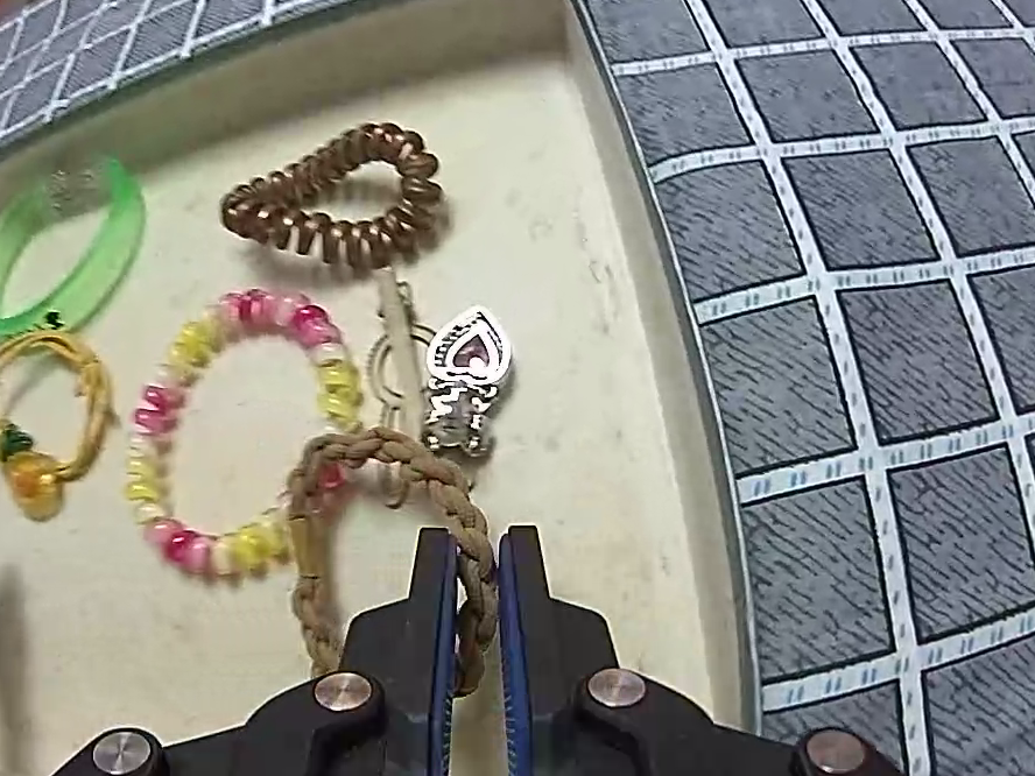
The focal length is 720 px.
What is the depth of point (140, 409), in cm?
17.3
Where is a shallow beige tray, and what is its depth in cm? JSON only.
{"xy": [91, 635], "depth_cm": 15.9}
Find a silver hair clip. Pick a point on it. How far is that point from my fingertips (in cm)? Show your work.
Where the fingertips would meet: at (476, 569), depth ≈ 12.9 cm
Silver hair clip: at (466, 361), depth ≈ 16.2 cm
Forward = object depth − fingertip depth = 16.2 − 12.9 = 3.3 cm
Right of the fingertips ≈ -0.2 cm
Down from the fingertips ≈ -3.9 cm
Straight-line distance = √(forward² + right² + down²) = √(3.3² + (-0.2)² + (-3.9)²) = 5.1 cm
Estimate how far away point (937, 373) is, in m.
0.139
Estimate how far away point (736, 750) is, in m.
0.067
